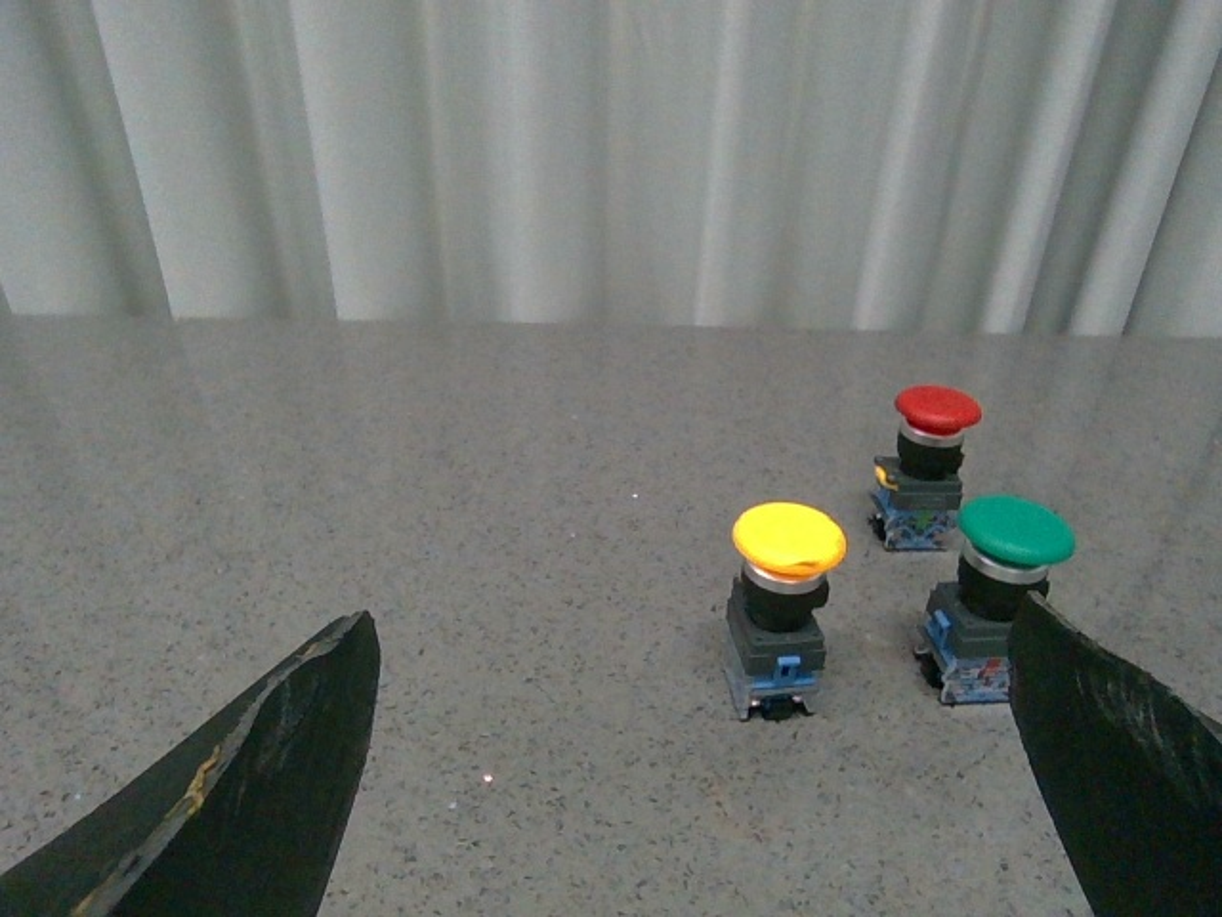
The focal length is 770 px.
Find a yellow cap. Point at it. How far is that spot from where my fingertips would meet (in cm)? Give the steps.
Where the fingertips would meet: pixel (677, 630), depth ≈ 10.2 cm
Yellow cap: pixel (787, 539), depth ≈ 25.9 cm
Forward = object depth − fingertip depth = 25.9 − 10.2 = 15.7 cm
Right of the fingertips ≈ 5.1 cm
Down from the fingertips ≈ 0.2 cm
Distance = √(forward² + right² + down²) = √(15.7² + 5.1² + 0.2²) = 16.5 cm
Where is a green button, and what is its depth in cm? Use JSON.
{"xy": [1020, 533], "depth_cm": 26.0}
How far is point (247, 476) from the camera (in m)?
0.438
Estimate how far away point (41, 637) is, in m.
0.319
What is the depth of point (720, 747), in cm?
27.3
